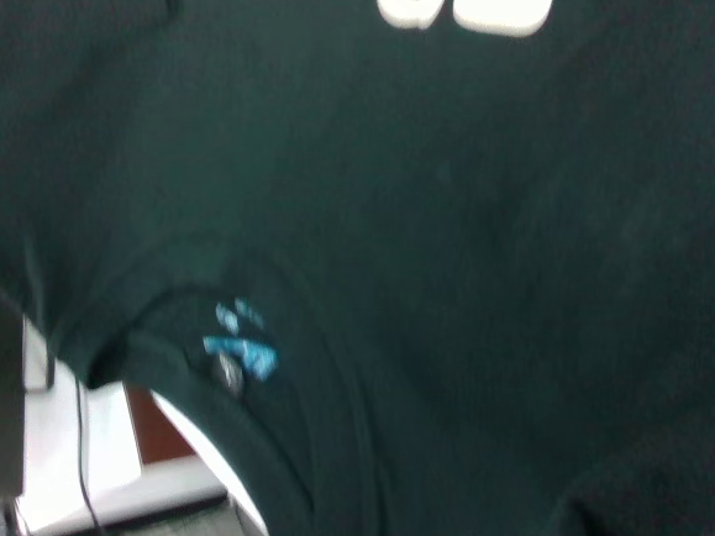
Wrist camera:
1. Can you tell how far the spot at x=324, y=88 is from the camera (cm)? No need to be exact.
Around 28 centimeters.
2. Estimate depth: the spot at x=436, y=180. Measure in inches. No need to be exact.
Around 10 inches.
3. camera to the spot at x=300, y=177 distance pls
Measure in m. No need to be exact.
Around 0.29 meters.
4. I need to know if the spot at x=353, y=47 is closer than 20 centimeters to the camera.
No.
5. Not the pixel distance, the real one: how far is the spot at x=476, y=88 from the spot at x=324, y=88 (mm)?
Around 65 millimeters.
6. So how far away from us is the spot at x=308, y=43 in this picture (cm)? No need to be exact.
Around 28 centimeters.
